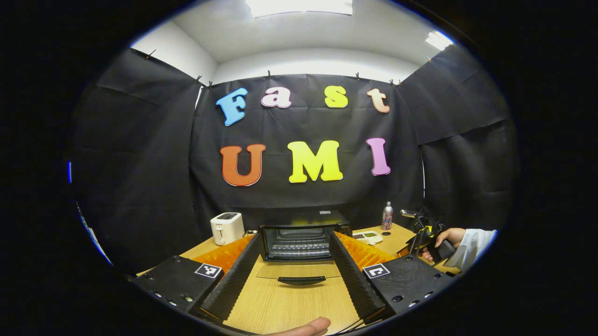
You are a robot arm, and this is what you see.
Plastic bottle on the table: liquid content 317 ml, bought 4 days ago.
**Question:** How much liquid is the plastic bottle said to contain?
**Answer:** 317 ml

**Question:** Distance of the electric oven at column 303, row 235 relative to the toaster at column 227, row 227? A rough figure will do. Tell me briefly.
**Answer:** Straight line: 334 mm.

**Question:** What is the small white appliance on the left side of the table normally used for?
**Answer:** It is normally used for toasting slices of bread.

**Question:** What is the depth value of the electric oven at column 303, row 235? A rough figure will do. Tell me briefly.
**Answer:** 599 mm, roughly.

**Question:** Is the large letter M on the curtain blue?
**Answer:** No, the letter M is yellow.

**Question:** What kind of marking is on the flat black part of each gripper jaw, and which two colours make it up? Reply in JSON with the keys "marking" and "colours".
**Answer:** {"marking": "square fiducial marker", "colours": ["black", "white"]}

